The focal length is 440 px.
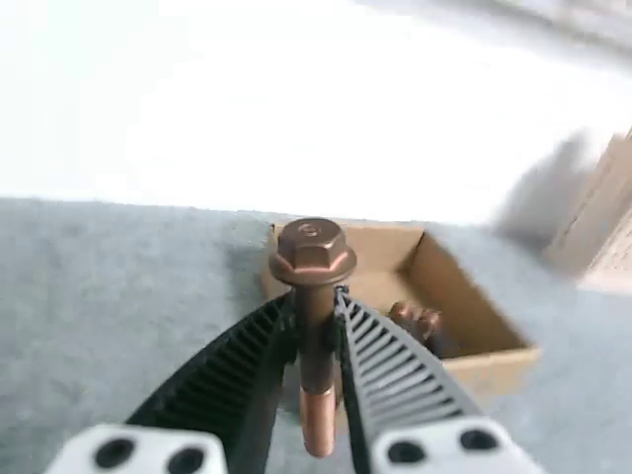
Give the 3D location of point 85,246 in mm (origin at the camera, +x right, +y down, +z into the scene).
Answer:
(-180, 8, 349)

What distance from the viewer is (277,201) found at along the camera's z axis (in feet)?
1.510

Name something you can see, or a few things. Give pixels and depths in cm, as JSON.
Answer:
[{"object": "copper bolt", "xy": [313, 297], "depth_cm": 11.0}]

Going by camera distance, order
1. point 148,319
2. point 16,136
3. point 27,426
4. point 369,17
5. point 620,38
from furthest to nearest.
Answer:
point 620,38 > point 369,17 > point 16,136 > point 148,319 > point 27,426

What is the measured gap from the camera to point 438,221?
556mm

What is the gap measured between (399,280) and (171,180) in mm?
232

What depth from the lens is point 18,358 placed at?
25.1 cm

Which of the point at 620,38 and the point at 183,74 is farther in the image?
the point at 620,38

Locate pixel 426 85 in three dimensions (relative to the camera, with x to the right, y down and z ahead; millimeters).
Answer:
(109, -150, 445)

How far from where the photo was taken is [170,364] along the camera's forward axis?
280 mm

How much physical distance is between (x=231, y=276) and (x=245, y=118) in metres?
0.143

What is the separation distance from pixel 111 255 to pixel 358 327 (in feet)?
0.974

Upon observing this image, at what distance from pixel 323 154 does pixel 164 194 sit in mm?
158

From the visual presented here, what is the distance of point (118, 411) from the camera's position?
0.800 ft

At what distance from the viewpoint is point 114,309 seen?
0.304 m

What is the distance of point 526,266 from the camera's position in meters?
0.573

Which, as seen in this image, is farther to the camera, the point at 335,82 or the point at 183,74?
the point at 335,82

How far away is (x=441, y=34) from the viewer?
1.380 feet
